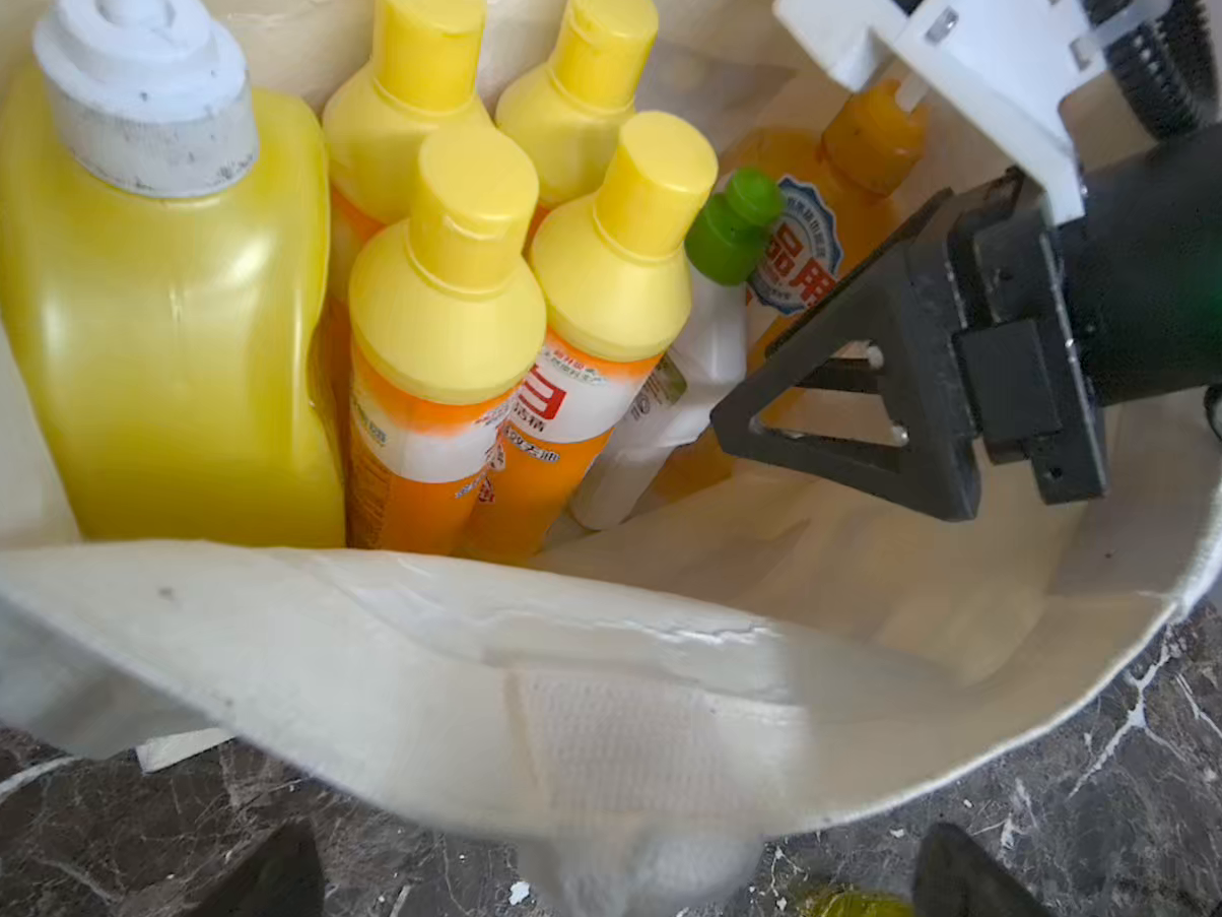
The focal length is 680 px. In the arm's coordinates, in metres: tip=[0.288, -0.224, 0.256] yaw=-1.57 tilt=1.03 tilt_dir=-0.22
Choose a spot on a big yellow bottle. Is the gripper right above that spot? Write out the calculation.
Big yellow bottle: pixel (158, 320)
Where the gripper would land: (423, 882)
Gap right in the picture ≈ -0.090 m
Gap up in the picture ≈ 0.096 m
Picture right, in the arm's axes = (cos(yaw), sin(yaw)) = (cos(-1.57), sin(-1.57)) = (0.001, -1.000)
Picture up, in the arm's axes = (-sin(yaw), cos(yaw)) = (1.000, 0.001)
Move = gap right × picture right + gap up × picture up = -0.090 × (0.001, -1.000) + 0.096 × (1.000, 0.001) = (0.096, 0.090) m
Goal = tip + move = (0.288, -0.224) + (0.096, 0.090) = (0.384, -0.134) m
Distance to move = √(0.096² + 0.090²) = 0.132 m
Lined up (within 0.02 m)? 0.132 ≥ 0.02, so no
